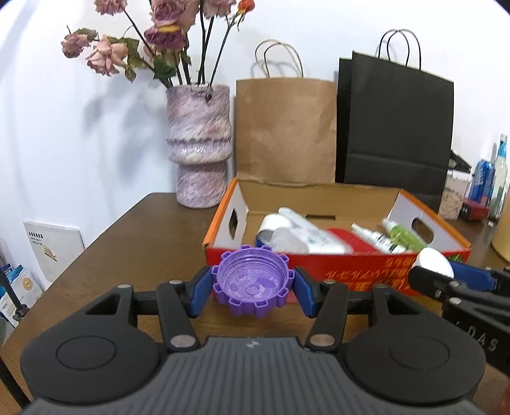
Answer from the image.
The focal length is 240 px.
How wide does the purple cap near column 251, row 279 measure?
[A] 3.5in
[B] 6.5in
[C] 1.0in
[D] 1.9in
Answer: [D] 1.9in
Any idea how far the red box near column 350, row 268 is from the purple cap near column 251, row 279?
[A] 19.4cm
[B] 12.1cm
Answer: [B] 12.1cm
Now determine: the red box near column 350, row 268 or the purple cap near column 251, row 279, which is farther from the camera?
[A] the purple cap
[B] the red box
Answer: [B] the red box
